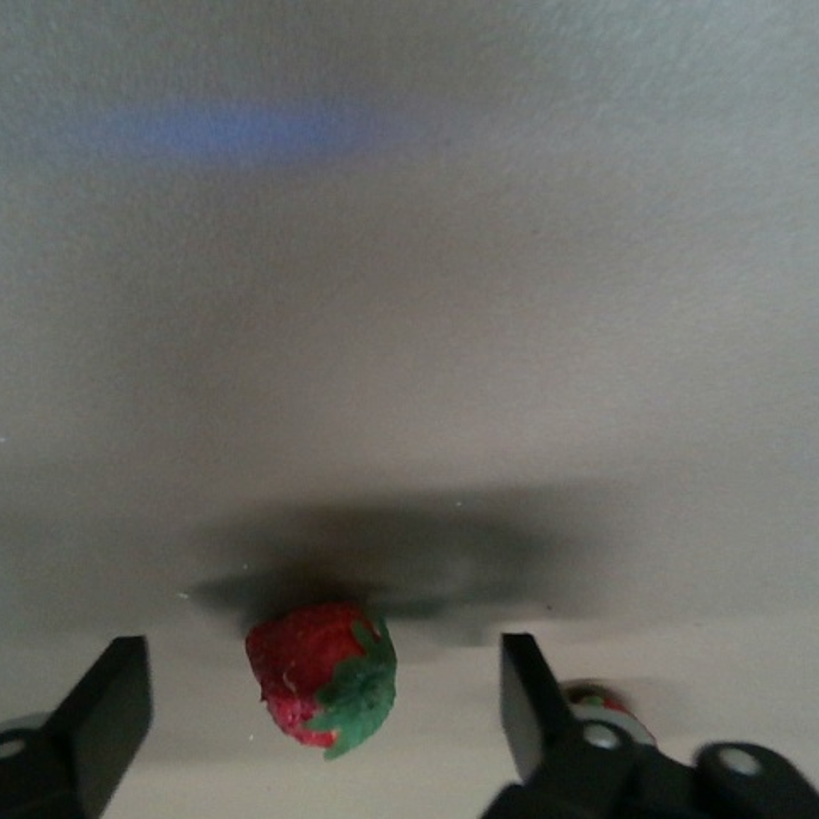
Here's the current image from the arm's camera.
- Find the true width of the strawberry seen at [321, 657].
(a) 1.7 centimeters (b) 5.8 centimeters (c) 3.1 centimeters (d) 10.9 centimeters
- (c)
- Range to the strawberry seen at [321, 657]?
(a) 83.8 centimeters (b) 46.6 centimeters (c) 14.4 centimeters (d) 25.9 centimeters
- (c)
